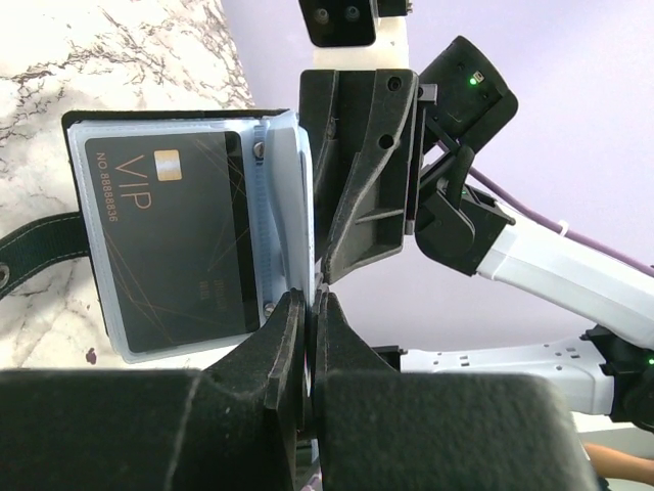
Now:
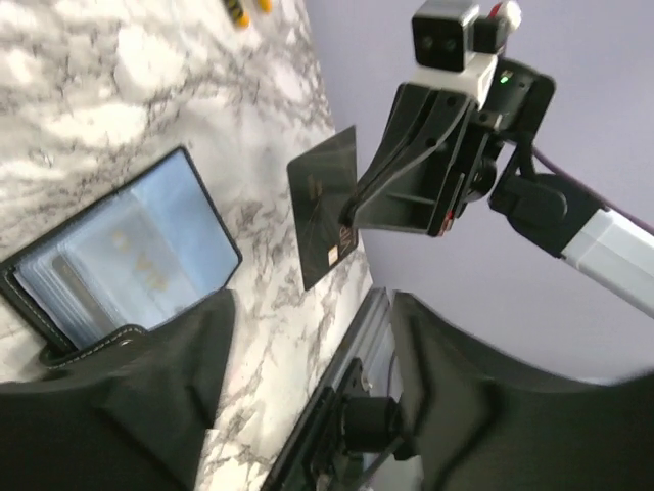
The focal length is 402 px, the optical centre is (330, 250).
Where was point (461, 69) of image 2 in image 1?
[371, 40]
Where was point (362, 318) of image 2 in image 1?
hidden
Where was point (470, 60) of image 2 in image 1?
[378, 28]
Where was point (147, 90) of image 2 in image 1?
[17, 64]
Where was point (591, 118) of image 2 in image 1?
hidden
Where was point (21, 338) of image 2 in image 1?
out of view
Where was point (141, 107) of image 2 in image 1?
[10, 83]
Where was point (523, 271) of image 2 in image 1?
hidden
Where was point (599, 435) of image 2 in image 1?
on the gripper
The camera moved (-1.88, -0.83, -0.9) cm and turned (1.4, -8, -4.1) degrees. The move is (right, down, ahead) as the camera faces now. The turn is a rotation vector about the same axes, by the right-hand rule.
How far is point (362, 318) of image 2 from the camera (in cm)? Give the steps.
In image 1: hidden, so can't triangulate
Depth ≈ 62.6 cm
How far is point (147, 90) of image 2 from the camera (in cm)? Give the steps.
In image 1: (17, 64)
Lens distortion: small
Corrected for the turn = (17, 64) rotated by (-1.4, 8, 4.1) degrees = (113, 74)
Disparity in x = 113 − 147 = -34 px
Pixels from centre = 113 − 330 = -217 px
Depth = (focal length × move right − pixels from centre × move ahead) ÷ disparity = (402 × (-1.88) − (-217) × (-0.9)) ÷ (-34) = (-755.76 − 195.3) ÷ (-34) = -951.06 ÷ (-34) = 28.0 cm
